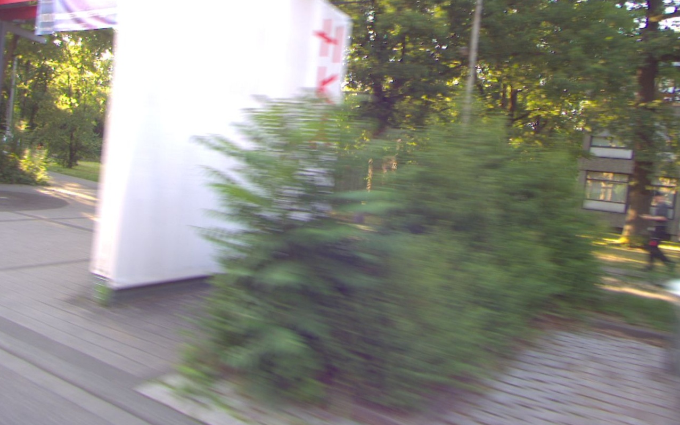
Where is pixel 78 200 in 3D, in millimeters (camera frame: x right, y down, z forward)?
(-7094, -318, 14019)

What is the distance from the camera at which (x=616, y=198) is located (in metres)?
38.2

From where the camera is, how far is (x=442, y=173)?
5787 millimetres

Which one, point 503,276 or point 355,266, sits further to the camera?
point 503,276

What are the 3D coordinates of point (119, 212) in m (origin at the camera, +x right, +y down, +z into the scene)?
(-2.15, -0.01, 5.04)

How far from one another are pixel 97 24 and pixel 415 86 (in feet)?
37.3

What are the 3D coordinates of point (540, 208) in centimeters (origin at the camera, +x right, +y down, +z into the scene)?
(274, -6, 730)

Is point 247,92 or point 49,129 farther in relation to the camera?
point 49,129

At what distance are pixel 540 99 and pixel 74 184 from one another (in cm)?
2095

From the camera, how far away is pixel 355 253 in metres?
3.69

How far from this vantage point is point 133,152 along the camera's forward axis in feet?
16.7

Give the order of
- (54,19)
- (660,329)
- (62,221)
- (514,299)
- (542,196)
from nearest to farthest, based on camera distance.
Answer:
(514,299)
(660,329)
(542,196)
(54,19)
(62,221)

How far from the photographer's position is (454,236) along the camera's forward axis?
18.1 ft

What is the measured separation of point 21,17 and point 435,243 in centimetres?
1092

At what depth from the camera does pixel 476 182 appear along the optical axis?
6.34m

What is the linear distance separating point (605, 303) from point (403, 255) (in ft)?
14.0

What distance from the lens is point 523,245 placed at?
6256mm

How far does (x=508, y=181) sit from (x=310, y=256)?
3550 mm

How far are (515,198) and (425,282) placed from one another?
127 inches

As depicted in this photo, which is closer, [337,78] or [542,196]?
[542,196]

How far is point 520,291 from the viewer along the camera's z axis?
19.2 ft

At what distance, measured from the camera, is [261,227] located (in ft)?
12.1

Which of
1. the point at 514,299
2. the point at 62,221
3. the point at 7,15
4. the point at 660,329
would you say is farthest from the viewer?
the point at 7,15
